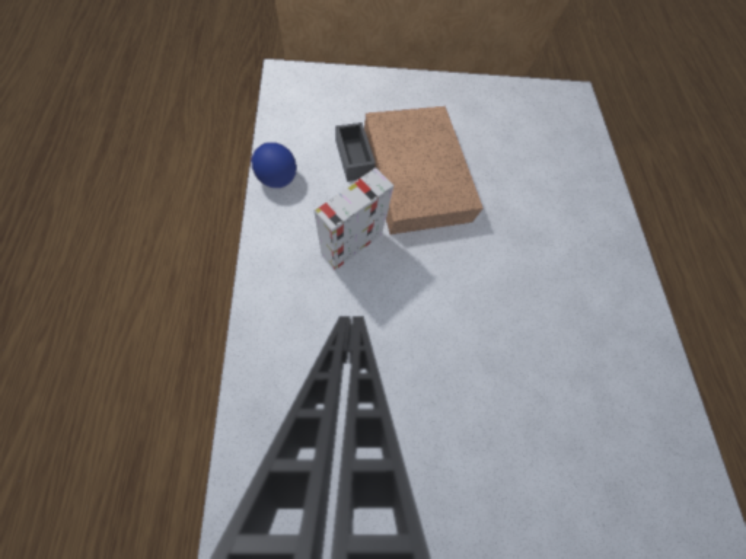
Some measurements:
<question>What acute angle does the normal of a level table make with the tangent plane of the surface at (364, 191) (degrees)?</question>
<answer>90</answer>
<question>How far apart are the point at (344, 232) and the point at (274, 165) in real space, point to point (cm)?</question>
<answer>16.6</answer>
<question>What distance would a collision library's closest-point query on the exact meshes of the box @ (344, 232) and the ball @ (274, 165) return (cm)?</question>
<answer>11.5</answer>
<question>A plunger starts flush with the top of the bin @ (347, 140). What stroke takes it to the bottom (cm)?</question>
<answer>2.9</answer>
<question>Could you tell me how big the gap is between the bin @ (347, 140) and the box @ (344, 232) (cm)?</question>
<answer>7.8</answer>
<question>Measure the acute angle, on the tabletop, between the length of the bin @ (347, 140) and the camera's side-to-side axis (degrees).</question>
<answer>75</answer>
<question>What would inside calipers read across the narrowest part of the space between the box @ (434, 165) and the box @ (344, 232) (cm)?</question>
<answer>1.2</answer>
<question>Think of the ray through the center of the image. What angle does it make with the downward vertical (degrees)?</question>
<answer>20</answer>
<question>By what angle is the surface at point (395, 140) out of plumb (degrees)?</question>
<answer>90</answer>
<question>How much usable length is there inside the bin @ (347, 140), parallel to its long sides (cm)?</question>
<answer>7.5</answer>
